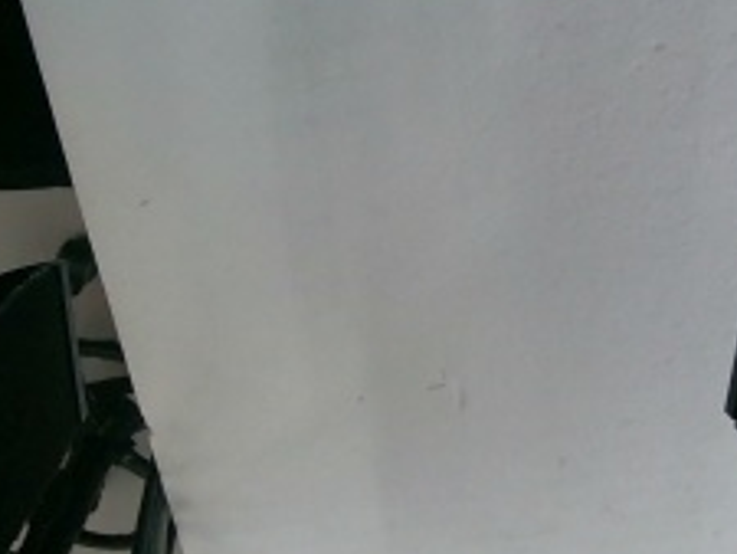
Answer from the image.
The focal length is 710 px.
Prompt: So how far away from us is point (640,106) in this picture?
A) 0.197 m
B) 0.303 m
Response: A) 0.197 m

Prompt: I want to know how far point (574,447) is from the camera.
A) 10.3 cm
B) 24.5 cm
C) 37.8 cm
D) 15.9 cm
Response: B) 24.5 cm

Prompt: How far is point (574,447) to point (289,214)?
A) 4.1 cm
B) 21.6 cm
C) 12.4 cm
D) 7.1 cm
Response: C) 12.4 cm

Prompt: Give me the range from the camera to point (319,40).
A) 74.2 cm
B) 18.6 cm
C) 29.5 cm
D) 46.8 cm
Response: B) 18.6 cm

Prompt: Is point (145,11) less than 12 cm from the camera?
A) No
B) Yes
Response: A) No

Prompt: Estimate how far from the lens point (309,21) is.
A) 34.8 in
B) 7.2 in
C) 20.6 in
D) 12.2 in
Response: B) 7.2 in

